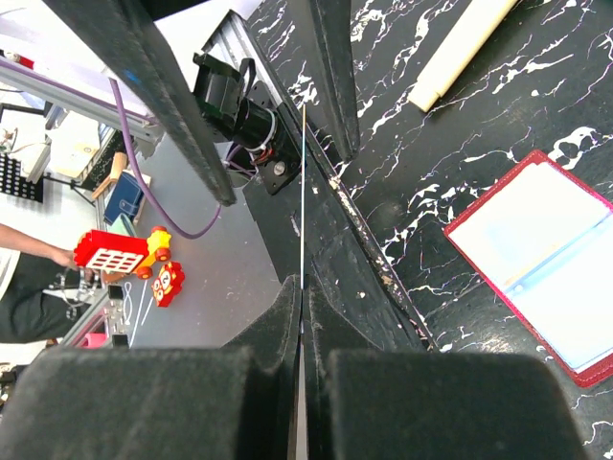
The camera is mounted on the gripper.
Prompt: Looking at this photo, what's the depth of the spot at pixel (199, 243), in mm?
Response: 611

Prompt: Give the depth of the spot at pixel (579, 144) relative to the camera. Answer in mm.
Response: 297

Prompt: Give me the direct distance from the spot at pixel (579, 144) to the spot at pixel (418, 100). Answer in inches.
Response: 5.8

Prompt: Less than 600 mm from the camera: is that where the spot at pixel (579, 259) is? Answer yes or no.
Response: Yes.

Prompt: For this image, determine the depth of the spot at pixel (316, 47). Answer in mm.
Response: 107

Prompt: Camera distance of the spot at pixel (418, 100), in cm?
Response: 37.6

